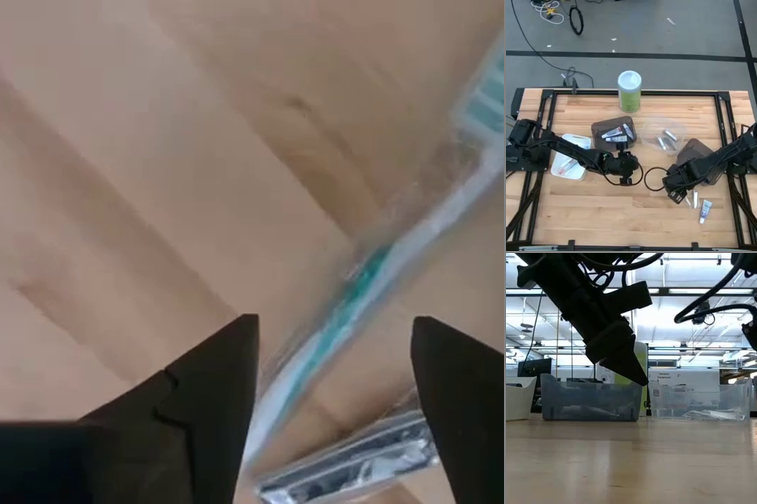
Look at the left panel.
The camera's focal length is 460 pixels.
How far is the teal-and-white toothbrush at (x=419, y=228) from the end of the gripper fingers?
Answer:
4 centimetres.
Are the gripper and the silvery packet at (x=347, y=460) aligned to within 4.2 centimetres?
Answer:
No.
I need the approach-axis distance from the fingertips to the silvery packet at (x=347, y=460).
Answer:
3 centimetres.
